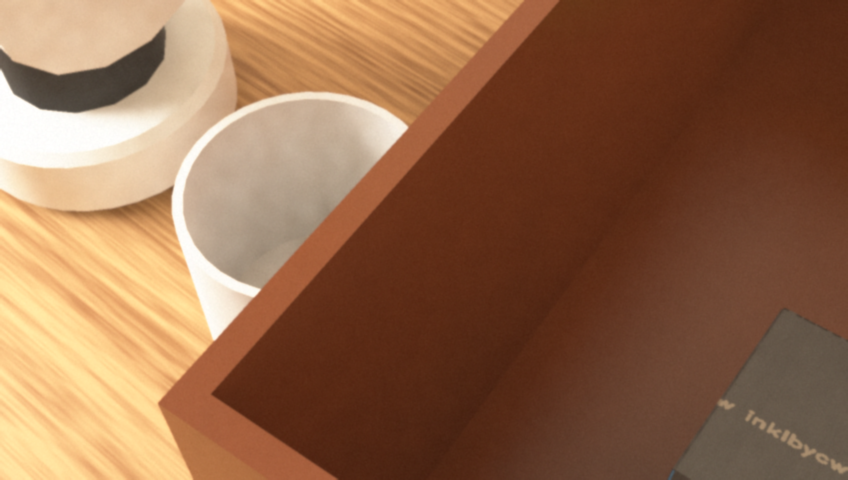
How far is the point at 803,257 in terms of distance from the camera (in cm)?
42.5

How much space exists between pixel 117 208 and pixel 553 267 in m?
0.177

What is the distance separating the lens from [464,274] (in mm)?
306

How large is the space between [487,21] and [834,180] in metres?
0.162

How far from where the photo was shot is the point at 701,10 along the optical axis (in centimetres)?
39.0

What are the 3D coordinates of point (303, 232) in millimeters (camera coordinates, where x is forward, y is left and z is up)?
(431, 46, 3)

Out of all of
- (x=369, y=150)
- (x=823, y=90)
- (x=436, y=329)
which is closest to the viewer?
(x=436, y=329)

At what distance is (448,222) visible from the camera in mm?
276

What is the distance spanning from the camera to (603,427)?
387 millimetres

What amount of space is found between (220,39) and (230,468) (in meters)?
0.275

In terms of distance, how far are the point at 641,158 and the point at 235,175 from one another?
149 mm

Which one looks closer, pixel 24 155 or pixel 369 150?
pixel 369 150

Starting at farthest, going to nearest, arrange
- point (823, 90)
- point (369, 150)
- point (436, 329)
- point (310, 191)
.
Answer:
1. point (823, 90)
2. point (310, 191)
3. point (369, 150)
4. point (436, 329)

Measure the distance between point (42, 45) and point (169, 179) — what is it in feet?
0.285

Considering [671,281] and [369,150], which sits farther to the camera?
[671,281]

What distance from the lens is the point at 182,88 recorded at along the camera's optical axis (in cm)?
43.6

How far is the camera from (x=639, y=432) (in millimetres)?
386

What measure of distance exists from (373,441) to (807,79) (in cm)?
27.0

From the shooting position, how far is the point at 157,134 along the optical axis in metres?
0.426

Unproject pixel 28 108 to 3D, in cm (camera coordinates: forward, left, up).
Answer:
(43.2, 15.0, 5.0)

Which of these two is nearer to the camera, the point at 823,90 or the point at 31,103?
the point at 31,103

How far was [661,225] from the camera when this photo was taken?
0.434 m

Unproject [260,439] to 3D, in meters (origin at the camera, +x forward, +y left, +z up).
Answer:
(0.205, 0.029, -0.036)
